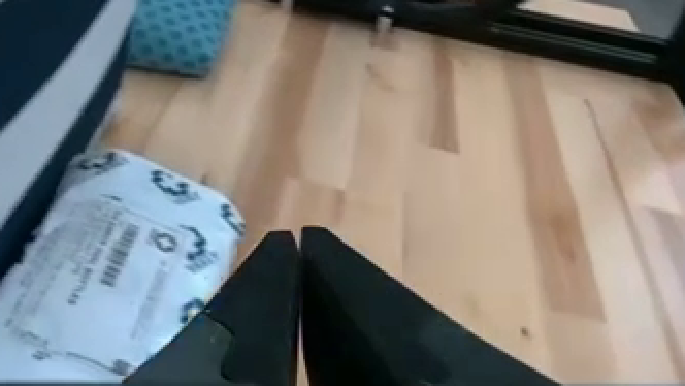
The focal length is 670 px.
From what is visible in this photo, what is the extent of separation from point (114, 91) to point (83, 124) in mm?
88

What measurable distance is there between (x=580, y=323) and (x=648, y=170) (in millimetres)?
220

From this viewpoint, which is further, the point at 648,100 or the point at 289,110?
the point at 648,100

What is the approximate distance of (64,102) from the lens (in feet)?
1.083

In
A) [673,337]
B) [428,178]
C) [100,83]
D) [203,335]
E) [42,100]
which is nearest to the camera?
[203,335]

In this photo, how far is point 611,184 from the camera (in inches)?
23.32

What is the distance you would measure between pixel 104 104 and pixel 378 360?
0.421 metres

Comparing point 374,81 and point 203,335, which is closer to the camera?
point 203,335

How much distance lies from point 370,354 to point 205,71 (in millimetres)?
542

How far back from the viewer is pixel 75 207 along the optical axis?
359 mm

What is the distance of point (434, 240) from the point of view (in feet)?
1.613

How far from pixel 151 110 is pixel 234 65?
0.368ft

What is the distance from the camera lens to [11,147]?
0.269 m

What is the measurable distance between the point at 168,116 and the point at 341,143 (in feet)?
0.475

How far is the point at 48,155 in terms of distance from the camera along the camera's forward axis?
1.101 ft

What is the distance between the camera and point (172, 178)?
405mm

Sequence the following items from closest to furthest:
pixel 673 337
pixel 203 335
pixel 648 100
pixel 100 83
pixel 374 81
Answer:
pixel 203 335 < pixel 100 83 < pixel 673 337 < pixel 374 81 < pixel 648 100

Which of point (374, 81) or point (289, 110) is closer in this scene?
point (289, 110)

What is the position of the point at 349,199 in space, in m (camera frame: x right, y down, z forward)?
(0.003, 0.004, 0.505)

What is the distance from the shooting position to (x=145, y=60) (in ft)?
1.874

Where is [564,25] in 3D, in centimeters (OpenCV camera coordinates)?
(24.7, -19.1, 78.8)

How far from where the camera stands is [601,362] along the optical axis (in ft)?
1.442

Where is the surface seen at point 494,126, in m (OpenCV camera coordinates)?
(0.133, -0.061, 0.625)
